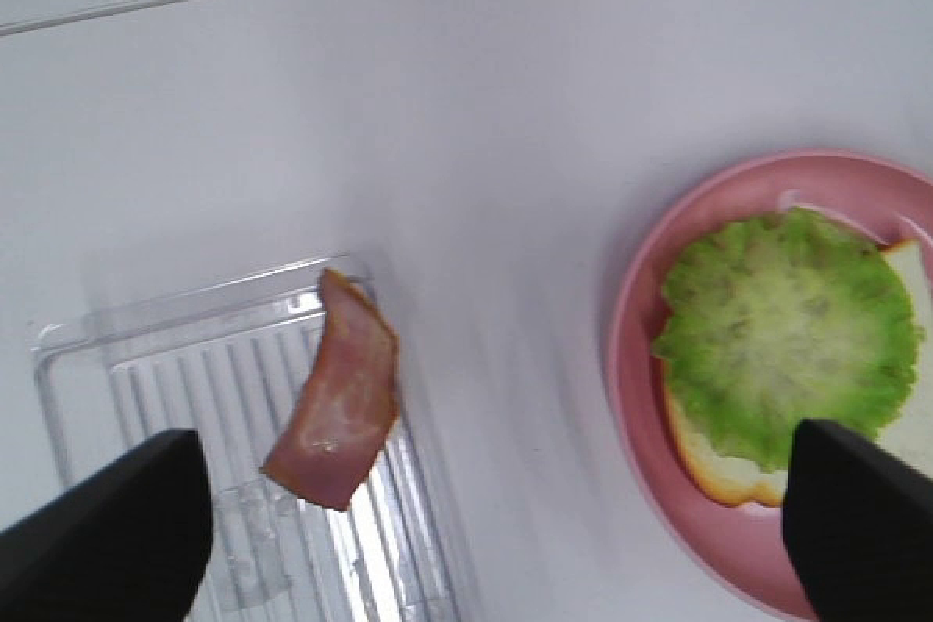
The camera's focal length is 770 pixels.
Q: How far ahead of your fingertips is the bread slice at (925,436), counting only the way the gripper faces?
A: 195 mm
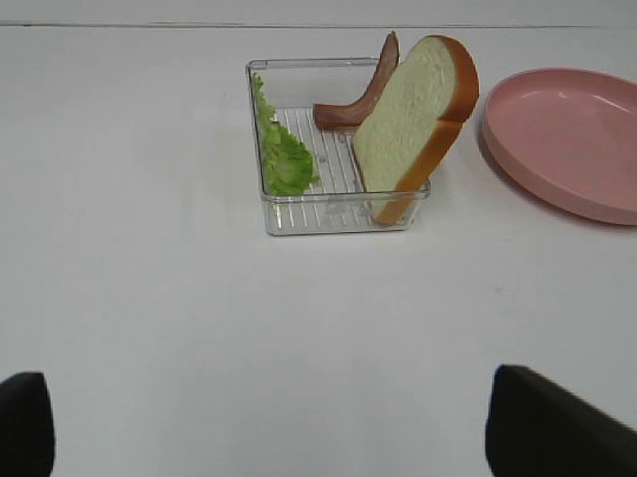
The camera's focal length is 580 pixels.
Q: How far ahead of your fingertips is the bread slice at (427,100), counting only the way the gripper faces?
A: 348 mm
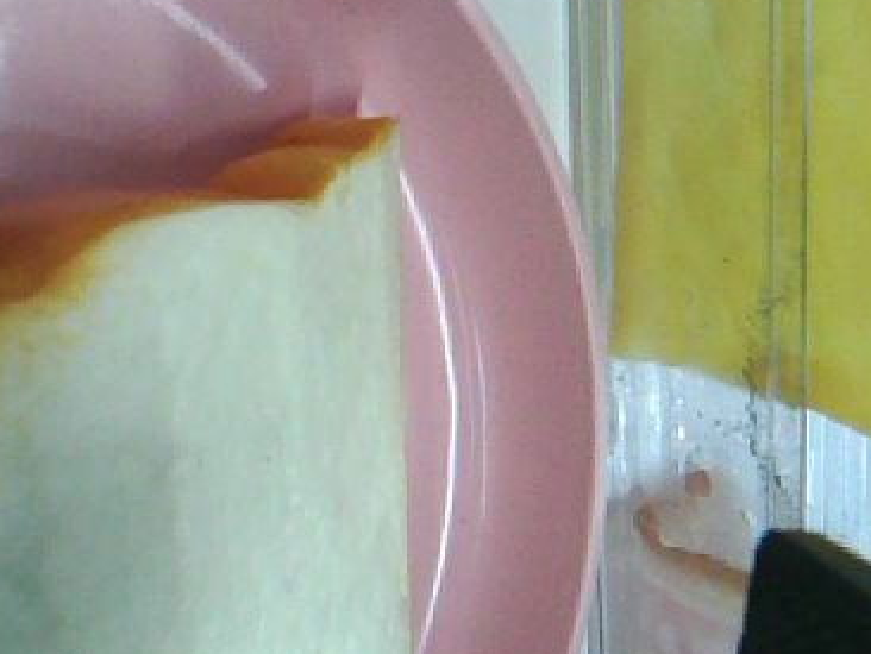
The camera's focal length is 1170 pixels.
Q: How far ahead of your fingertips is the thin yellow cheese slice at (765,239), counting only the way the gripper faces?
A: 98 mm
